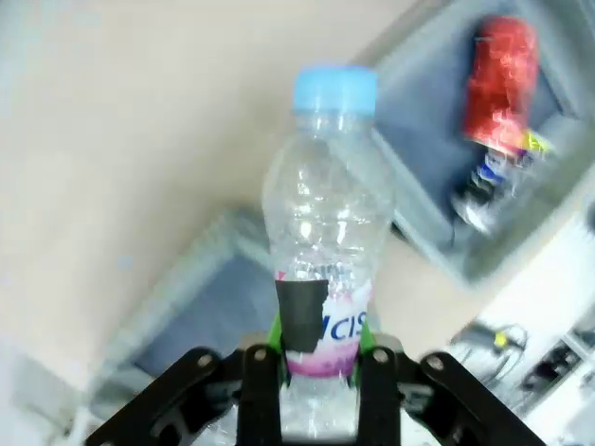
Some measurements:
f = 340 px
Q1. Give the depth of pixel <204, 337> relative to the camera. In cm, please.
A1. 35.7 centimeters

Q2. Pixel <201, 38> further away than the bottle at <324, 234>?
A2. yes

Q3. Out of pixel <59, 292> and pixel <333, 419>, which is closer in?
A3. pixel <333, 419>

